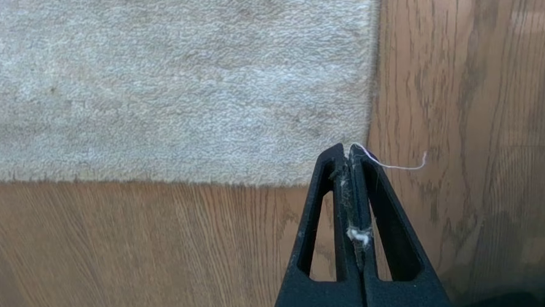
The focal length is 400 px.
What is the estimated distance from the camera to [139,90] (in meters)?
0.448

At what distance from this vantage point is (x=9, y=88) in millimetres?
475

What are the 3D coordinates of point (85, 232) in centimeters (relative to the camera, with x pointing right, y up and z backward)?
(-24.9, -10.7, -55.5)

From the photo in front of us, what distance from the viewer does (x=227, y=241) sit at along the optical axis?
1.725 feet

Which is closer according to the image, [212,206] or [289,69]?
[289,69]

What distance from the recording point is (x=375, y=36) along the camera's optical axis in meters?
0.394

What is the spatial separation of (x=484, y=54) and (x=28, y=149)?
0.527 m

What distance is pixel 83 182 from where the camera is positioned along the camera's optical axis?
1.714 ft

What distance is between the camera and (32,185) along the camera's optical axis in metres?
0.539

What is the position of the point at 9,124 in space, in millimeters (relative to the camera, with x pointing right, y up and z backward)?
(-303, 32, -494)

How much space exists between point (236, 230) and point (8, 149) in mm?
288

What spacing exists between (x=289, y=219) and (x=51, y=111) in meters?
0.300

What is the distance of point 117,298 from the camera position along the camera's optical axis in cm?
59.5

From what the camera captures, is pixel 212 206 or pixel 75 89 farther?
pixel 212 206

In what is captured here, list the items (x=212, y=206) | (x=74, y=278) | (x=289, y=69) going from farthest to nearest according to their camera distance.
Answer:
(x=74, y=278)
(x=212, y=206)
(x=289, y=69)

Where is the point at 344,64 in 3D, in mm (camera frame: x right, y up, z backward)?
(74, 89, -403)

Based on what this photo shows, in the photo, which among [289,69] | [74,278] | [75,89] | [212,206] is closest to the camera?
[289,69]

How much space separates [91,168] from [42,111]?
8.2cm

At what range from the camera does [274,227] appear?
50.7 centimetres

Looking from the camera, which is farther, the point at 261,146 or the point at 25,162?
the point at 25,162

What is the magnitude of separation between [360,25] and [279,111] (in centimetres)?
11.7

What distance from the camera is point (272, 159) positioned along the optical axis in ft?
1.444

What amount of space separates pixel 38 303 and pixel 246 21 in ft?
1.744
